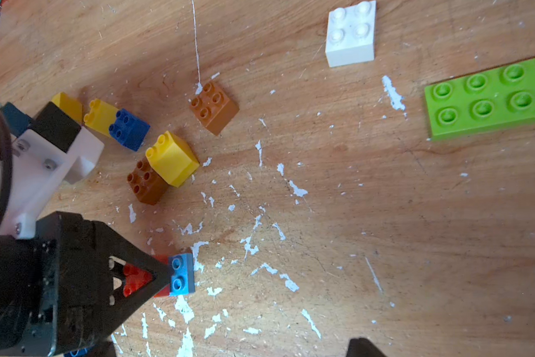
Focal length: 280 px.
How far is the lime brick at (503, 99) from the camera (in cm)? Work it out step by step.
Actual size: about 3.3 cm
Edge pixels: (497, 68), (510, 126)
Size in the image = sqrt((510 - 497)^2 + (126 - 68)^2) = 59 px
Depth = focal length * actual size / size in the image = 280 * 3.3 / 59 = 15.7 cm
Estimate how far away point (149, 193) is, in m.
0.268
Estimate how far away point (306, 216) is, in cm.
20.7
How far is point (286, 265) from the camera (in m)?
0.206
